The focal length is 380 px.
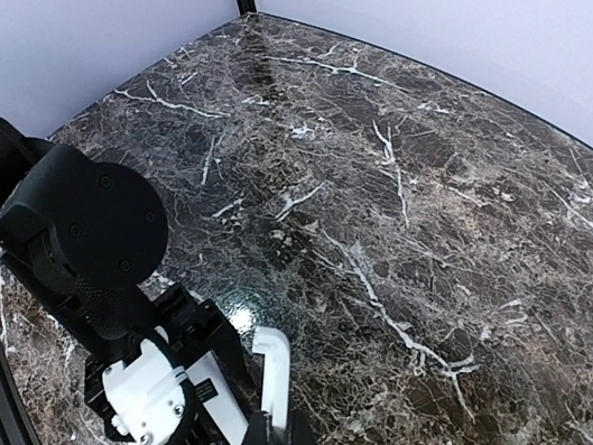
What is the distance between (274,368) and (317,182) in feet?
1.140

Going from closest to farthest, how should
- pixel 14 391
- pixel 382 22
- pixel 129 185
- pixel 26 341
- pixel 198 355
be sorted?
pixel 129 185, pixel 198 355, pixel 14 391, pixel 26 341, pixel 382 22

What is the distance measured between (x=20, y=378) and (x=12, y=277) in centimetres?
14.9

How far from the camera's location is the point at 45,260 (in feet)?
0.487

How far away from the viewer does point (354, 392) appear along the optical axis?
28.9 centimetres

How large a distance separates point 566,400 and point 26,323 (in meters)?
0.562

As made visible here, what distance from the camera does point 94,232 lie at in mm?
144

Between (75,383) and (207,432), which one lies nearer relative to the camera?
(207,432)

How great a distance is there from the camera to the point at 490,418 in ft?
0.843

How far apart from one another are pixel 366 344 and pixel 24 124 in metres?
0.687

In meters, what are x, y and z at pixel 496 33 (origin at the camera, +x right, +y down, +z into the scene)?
(0.286, -0.268, 0.452)

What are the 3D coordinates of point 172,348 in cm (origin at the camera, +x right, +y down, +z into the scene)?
(-7.4, 7.5, 21.4)

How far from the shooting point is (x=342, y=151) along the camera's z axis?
454 mm

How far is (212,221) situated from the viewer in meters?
0.415

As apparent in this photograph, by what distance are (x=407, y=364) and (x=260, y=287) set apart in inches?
6.00

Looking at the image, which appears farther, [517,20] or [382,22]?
[382,22]

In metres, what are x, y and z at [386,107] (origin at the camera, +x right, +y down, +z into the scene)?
(0.122, -0.156, 0.497)

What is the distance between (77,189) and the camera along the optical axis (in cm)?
14.1

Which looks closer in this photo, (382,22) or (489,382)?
(489,382)

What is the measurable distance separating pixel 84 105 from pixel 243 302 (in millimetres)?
558

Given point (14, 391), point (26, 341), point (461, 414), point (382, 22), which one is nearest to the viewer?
point (461, 414)

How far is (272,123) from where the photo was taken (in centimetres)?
50.4

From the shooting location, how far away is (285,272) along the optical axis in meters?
0.366
